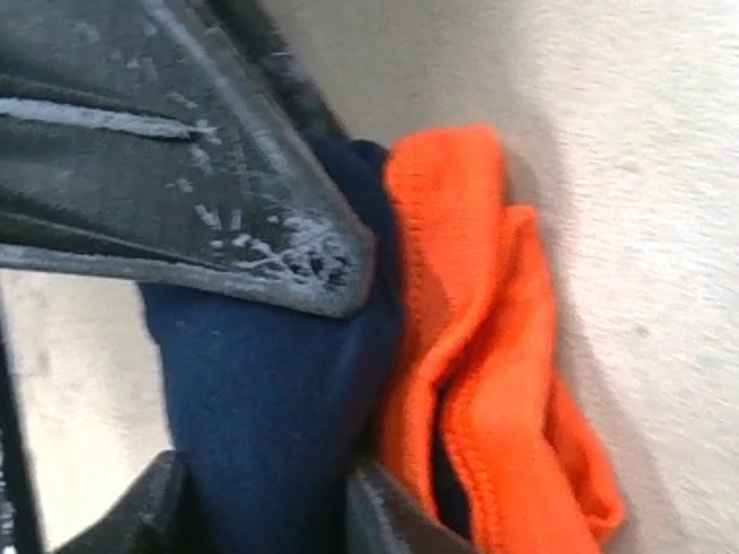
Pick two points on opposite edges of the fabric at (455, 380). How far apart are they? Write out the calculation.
Actual span ≈ 2.8 cm
Edge pixels: (386, 402), (554, 351)
Span in the image = sqrt((554 - 386)^2 + (402 - 351)^2) = 176 px
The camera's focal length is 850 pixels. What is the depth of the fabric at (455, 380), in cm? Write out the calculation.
Depth = focal length * actual span / span in the image = 850 * 2.8 / 176 = 13.5 cm
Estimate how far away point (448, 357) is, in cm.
13.4
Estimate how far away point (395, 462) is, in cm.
14.0
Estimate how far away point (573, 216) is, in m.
0.139
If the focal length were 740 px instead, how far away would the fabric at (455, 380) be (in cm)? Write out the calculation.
Depth = focal length * actual span / span in the image = 740 * 2.8 / 176 = 11.8 cm
